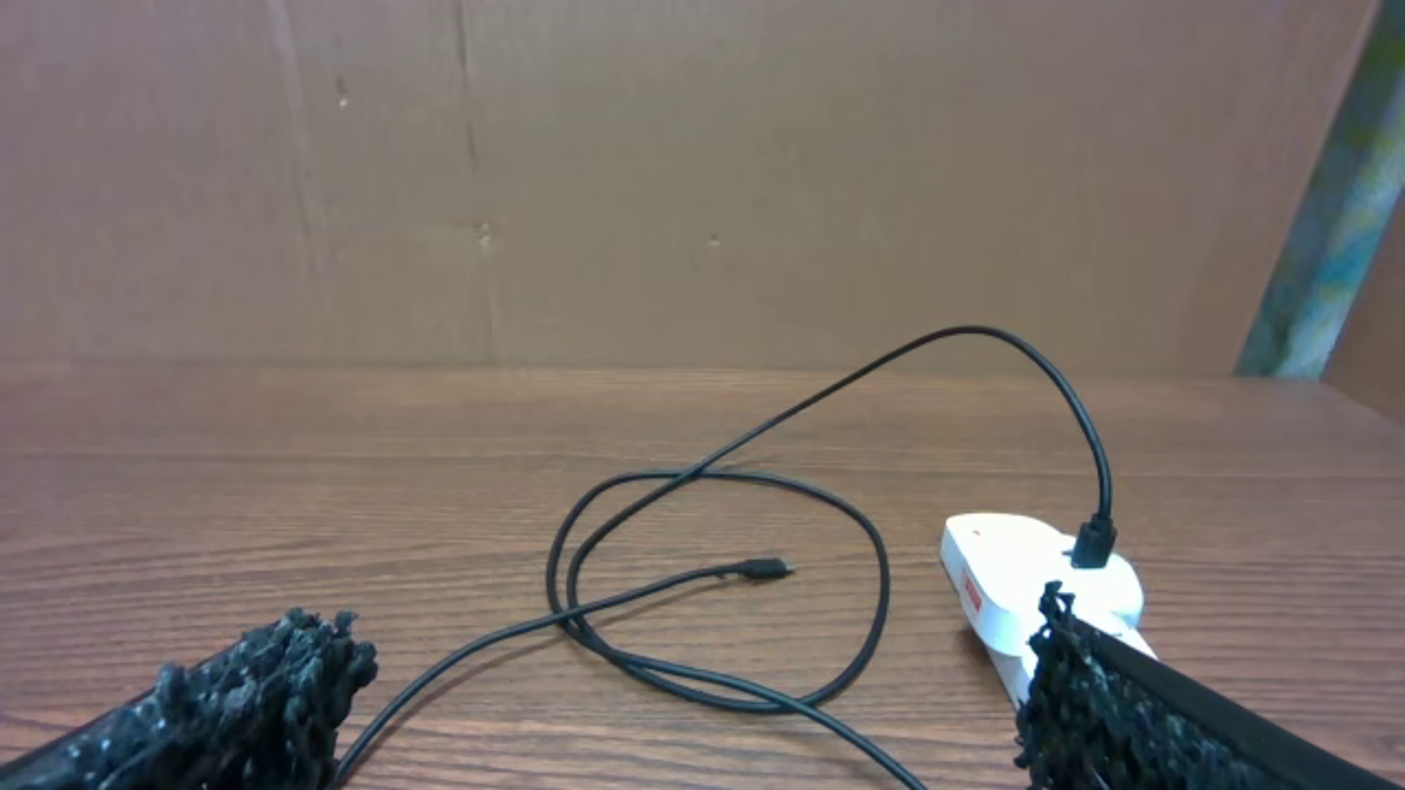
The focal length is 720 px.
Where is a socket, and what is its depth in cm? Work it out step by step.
Location: (1028, 576)
Opposite edges: (966, 618), (1127, 560)
Apparent size = sqrt((1127 - 966)^2 + (618 - 560)^2) = 171 px
Real size ≈ 7.2 cm
Depth = focal length * real size / apparent size = 720 * 7.2 / 171 = 30.3 cm
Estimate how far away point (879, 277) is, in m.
0.601
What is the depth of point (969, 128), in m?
0.550
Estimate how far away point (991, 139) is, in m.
0.553
